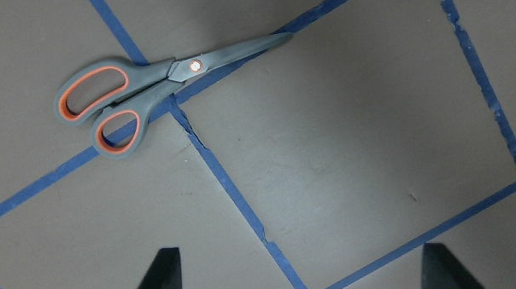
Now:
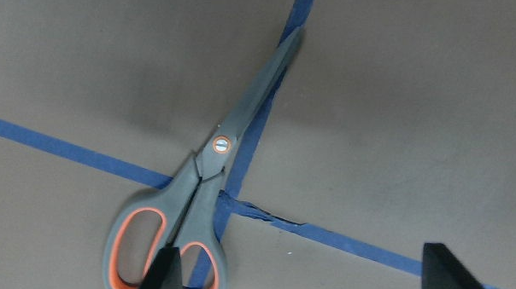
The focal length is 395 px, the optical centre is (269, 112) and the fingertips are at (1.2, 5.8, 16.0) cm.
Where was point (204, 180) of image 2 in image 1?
[169, 79]
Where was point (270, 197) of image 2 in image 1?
[200, 119]
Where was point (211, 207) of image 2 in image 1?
[160, 98]
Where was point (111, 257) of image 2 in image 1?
[70, 87]
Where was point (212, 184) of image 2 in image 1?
[171, 85]
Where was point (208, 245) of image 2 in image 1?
[141, 120]
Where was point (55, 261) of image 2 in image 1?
[29, 63]
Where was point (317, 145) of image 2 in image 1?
[250, 108]
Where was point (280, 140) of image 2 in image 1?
[231, 89]
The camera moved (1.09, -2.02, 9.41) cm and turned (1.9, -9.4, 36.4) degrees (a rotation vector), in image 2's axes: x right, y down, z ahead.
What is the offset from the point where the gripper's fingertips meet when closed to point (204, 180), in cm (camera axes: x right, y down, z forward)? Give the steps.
Same point in image 1: (169, 79)
Lens distortion: small
Without the rotation = (169, 79) rotated by (-1.9, 9.4, -36.4) degrees = (236, 136)
Parallax in y = 136 − 180 = -44 px
Pixels from centre = 136 − 112 = 24 px
Depth = (focal length × move down − pixels from centre × move ahead) ÷ parallax = (395 × (-2.02) − 24 × 9.41) ÷ (-44) = (-797.9 − 225.84) ÷ (-44) = -1023.74 ÷ (-44) = 23.3 cm
Right of the camera = (x − centre x) × depth ÷ focal length = (204 − 269) × 23.3 ÷ 395 = -3.8 cm
Down from the camera = (y − centre y) × depth ÷ focal length = (180 − 112) × 23.3 ÷ 395 = 4.0 cm
From the fingertips = (right, down, depth) − fingertips = (-3.8, 4.0, 23.3) − (1.2, 5.8, 16.0) = (-5.0, -1.8, 7.3) cm
Between the fingers? no
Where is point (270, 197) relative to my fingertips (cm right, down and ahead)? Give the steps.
Same point in image 1: (200, 119)
Lens distortion: small
Without the rotation = (200, 119) rotated by (-1.9, 9.4, -36.4) degrees = (283, 151)
Parallax in y = 151 − 197 = -46 px
Pixels from centre = 151 − 112 = 39 px
Depth = (focal length × move down − pixels from centre × move ahead) ÷ parallax = (395 × (-2.02) − 39 × 9.41) ÷ (-46) = (-797.9 − 366.99) ÷ (-46) = -1164.89 ÷ (-46) = 25.3 cm
Right of the camera = (x − centre x) × depth ÷ focal length = (270 − 269) × 25.3 ÷ 395 = 0.1 cm
Down from the camera = (y − centre y) × depth ÷ focal length = (197 − 112) × 25.3 ÷ 395 = 5.4 cm
From the fingertips = (right, down, depth) − fingertips = (0.1, 5.4, 25.3) − (1.2, 5.8, 16.0) = (-1.1, -0.4, 9.3) cm
Between the fingers? no
